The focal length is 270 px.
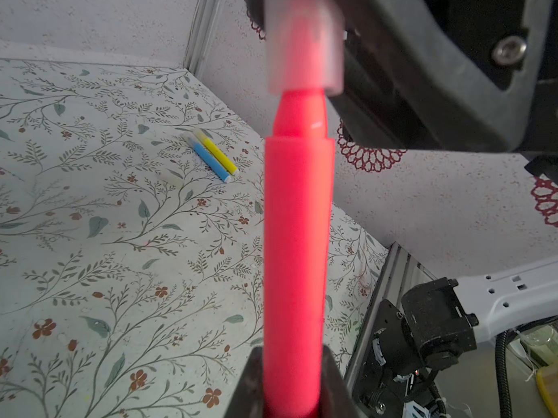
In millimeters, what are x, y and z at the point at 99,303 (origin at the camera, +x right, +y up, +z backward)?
(-188, -93, -299)

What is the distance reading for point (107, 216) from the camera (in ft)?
1.206

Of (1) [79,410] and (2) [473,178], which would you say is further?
(2) [473,178]

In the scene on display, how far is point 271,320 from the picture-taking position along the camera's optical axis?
6.5cm

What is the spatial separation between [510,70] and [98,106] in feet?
1.934

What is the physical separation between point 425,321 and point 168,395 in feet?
0.990

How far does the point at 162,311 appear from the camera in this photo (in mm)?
322

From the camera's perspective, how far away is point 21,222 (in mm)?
316

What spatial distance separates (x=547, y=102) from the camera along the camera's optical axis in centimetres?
7.5

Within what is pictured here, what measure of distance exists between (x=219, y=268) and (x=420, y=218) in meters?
0.480

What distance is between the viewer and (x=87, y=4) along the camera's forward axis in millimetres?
545

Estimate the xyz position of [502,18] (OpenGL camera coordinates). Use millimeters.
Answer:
(60, 47, -69)

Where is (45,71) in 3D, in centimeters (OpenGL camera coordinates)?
(-40.7, 22.7, -49.5)

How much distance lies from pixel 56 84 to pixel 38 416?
48.1 centimetres

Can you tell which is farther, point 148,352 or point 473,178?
point 473,178

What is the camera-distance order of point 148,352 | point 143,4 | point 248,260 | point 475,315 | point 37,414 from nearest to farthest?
point 37,414
point 148,352
point 475,315
point 248,260
point 143,4

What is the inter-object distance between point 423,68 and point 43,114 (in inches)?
21.53

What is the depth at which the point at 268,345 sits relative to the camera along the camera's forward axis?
6.7 centimetres

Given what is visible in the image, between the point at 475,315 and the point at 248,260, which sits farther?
the point at 248,260

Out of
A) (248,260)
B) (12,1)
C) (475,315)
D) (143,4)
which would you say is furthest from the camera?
(143,4)

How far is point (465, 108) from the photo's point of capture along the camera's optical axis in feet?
0.217

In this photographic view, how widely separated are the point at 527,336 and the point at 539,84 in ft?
2.646

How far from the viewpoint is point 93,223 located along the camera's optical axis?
1.156 ft
